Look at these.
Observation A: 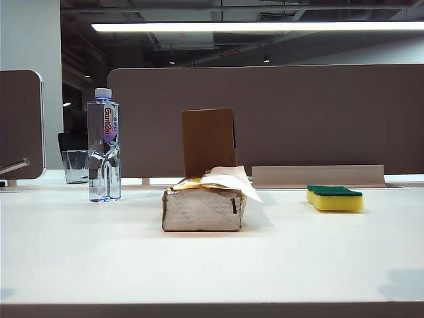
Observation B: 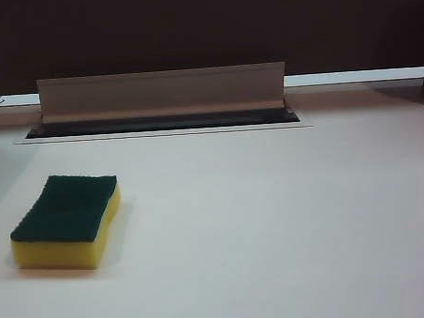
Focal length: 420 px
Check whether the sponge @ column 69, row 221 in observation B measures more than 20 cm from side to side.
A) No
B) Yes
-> A) No
